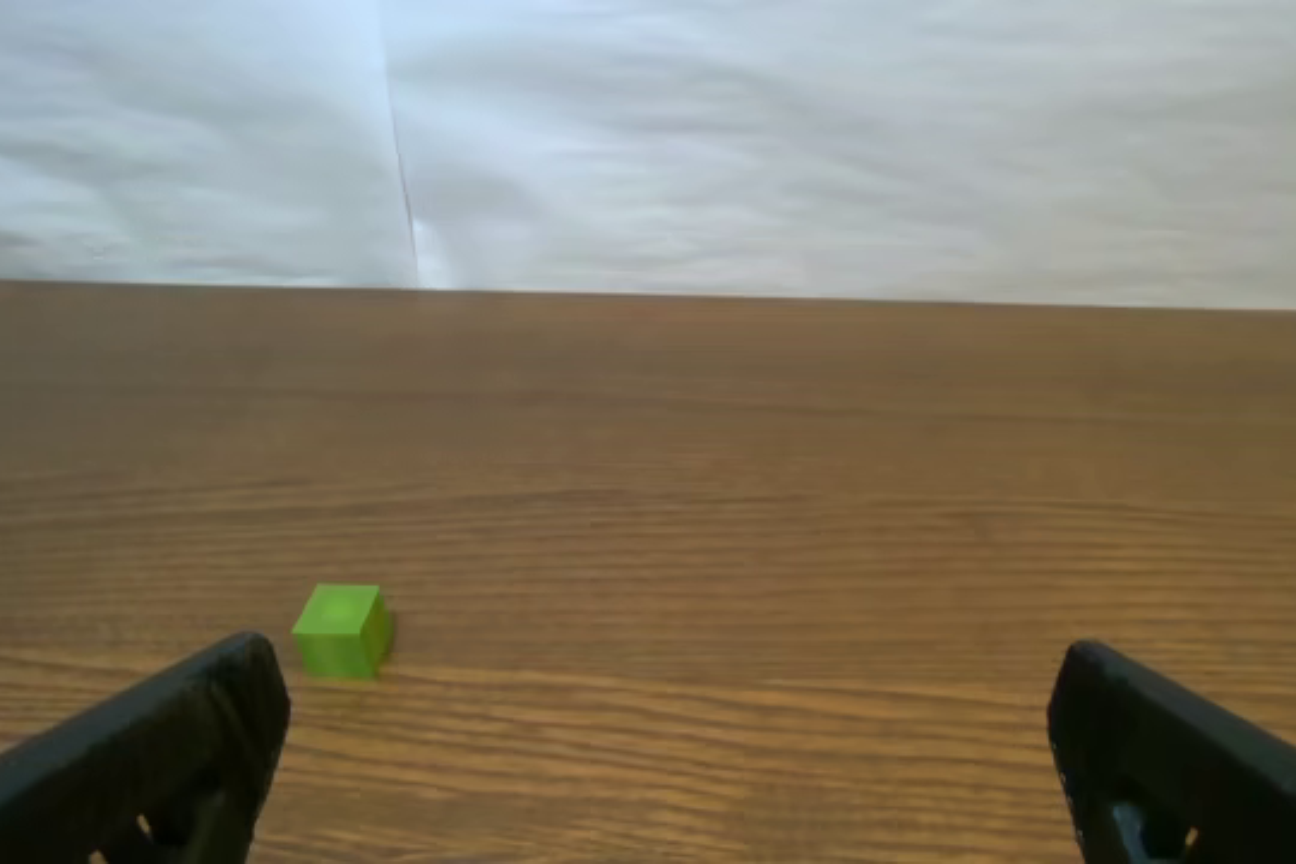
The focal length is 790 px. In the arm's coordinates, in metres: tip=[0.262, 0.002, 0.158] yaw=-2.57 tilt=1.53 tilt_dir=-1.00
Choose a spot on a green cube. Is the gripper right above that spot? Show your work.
Green cube: pixel (344, 620)
Where the gripper would land: below the image
Offset right in the image ≈ -0.125 m
Offset up in the image ≈ 0.149 m
Image right, in the arm's axes = (cos(yaw), sin(yaw)) = (cos(-2.57), sin(-2.57)) = (-0.841, -0.541)
Image up, in the arm's axes = (-sin(yaw), cos(yaw)) = (0.541, -0.841)
Move = offset right × image right + offset up × image up = -0.125 × (-0.841, -0.541) + 0.149 × (0.541, -0.841) = (0.186, -0.058) m
Goal = tip + move = (0.262, 0.002) + (0.186, -0.058) = (0.448, -0.056) m
Distance to move = √(0.186² + (-0.058)²) = 0.195 m
Lined up (within 0.02 m)? 0.195 ≥ 0.02, so no
